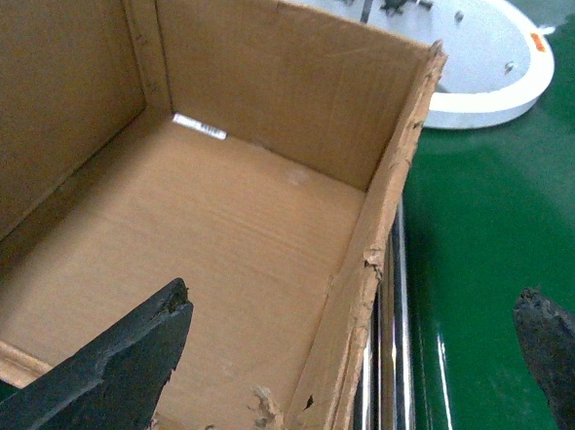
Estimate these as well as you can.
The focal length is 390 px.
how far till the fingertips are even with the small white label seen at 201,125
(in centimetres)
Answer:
approximately 38.6 centimetres
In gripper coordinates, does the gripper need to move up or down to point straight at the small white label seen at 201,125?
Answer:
down
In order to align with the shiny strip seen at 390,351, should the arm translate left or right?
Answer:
right
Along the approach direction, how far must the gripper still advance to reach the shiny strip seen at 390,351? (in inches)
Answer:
approximately 6.6 inches
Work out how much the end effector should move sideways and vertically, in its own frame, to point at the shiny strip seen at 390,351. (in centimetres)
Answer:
right: 5.6 centimetres, down: 22.8 centimetres
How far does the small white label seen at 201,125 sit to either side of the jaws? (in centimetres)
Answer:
left: 15.9 centimetres
